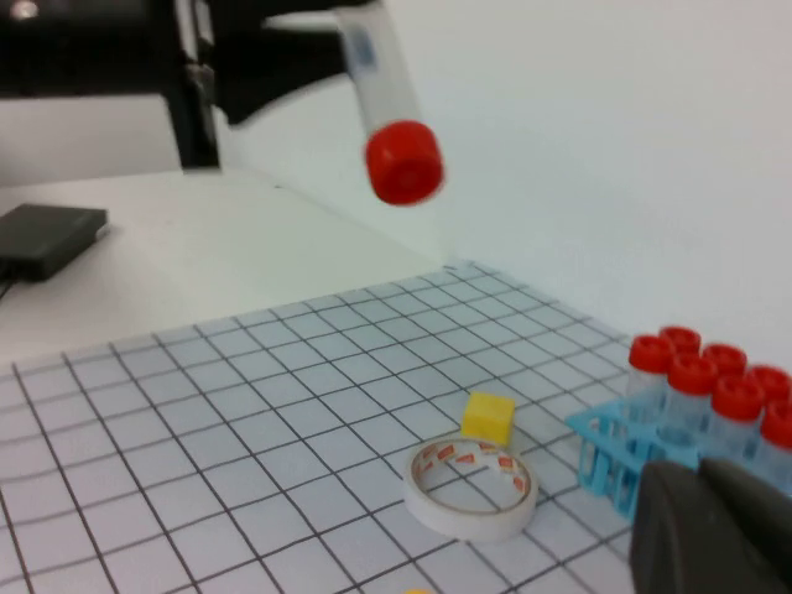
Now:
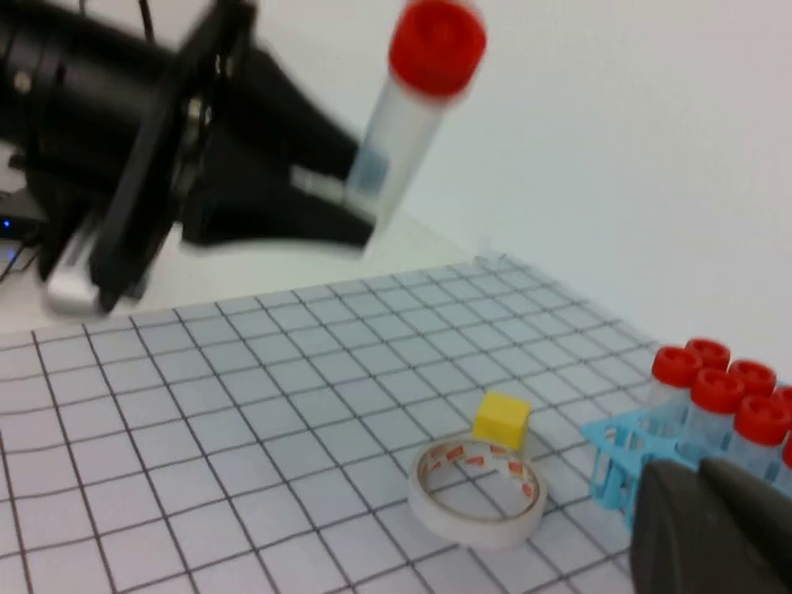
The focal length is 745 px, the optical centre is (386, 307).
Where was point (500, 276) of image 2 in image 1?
[470, 283]
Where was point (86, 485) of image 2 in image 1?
[83, 508]
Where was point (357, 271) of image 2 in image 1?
[331, 288]
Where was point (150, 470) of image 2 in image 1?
[146, 489]
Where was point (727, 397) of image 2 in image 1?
[703, 379]
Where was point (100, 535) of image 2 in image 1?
[103, 554]
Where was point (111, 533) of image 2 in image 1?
[114, 552]
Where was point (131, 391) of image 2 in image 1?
[119, 415]
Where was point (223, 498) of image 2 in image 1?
[222, 511]
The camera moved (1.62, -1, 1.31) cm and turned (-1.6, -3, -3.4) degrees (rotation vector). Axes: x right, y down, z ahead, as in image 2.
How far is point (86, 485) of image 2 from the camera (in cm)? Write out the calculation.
Same point in image 1: (83, 508)
Lens distortion: small
With the camera's turn undone = (83, 508) rotated by (1.6, 3, 3.4) degrees = (119, 465)
Parallax in x = 119 - 86 = 33 px
Pixels from centre = 119 - 386 = -267 px
Depth = (focal length × move right - pixels from centre × move ahead) / parallax = (745 × 1.62 - (-267) × 1.31) / 33 = (1206.9 - (-349.77)) / 33 = 1556.67 / 33 = 47.2 cm
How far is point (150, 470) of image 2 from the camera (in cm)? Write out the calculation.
Same point in image 1: (146, 489)
Lens distortion: small
With the camera's turn undone = (146, 489) rotated by (1.6, 3, 3.4) degrees = (180, 451)
Parallax in x = 180 - 150 = 30 px
Pixels from centre = 180 - 386 = -206 px
Depth = (focal length × move right - pixels from centre × move ahead) / parallax = (745 × 1.62 - (-206) × 1.31) / 30 = (1206.9 - (-269.86)) / 30 = 1476.76 / 30 = 49.2 cm
